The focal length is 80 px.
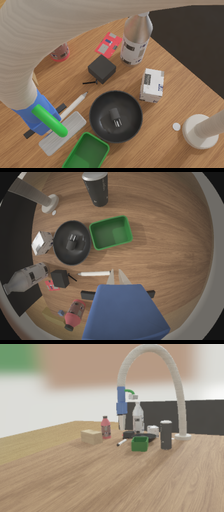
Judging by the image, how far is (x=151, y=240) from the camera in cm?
24.1

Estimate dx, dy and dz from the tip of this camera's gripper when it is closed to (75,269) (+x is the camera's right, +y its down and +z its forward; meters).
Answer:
(-0.138, 0.013, 0.088)

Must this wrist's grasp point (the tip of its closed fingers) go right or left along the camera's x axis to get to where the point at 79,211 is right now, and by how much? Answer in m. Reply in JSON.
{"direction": "left", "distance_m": 0.121}

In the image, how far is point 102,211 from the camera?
221 mm

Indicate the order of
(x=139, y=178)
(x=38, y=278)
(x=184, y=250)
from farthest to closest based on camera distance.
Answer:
(x=184, y=250) > (x=139, y=178) > (x=38, y=278)

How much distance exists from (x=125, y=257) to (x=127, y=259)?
0.036 ft

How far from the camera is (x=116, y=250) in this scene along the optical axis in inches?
9.59

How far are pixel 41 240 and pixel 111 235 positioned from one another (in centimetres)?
23.2

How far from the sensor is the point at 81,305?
25.0cm

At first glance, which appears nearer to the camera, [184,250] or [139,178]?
[139,178]

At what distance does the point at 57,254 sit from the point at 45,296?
31.2 cm

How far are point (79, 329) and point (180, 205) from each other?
2.787 m

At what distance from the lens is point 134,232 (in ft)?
0.774

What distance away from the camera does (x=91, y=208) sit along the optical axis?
0.218 meters

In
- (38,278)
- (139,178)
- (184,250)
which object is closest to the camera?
(38,278)

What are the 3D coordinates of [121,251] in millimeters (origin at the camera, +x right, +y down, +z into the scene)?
(29, -15, 244)

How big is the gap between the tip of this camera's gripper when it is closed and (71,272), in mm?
183

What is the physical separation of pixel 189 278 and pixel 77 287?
0.616 meters

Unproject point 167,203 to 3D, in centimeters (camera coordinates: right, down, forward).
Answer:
(24.3, -23.1, 21.7)

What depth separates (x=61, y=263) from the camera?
0.244 meters

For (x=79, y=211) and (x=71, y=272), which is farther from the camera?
(x=71, y=272)

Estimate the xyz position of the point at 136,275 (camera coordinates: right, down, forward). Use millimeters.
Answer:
(89, 70, 260)

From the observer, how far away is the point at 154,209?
22.3 centimetres

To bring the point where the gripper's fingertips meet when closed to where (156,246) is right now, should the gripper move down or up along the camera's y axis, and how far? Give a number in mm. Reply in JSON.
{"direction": "up", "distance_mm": 70}

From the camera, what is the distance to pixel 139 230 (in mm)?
235

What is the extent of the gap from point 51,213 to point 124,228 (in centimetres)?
29.9
